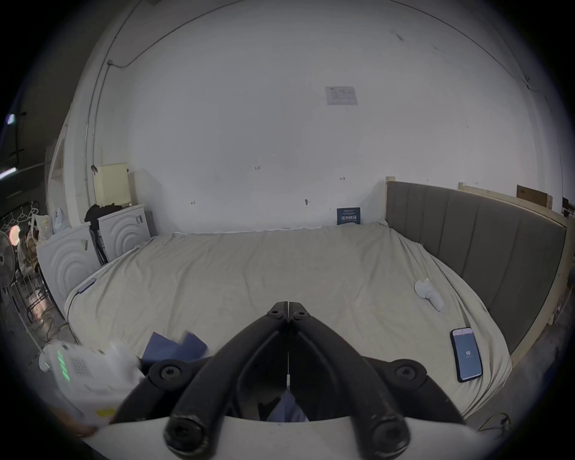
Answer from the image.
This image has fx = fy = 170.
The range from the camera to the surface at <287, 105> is 1033mm.
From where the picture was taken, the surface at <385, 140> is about 1017mm away.
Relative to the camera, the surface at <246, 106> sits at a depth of 1060mm.
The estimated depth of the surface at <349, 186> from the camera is 1164mm.
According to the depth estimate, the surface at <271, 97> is 1021mm from the camera.
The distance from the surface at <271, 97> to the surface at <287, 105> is 146mm.
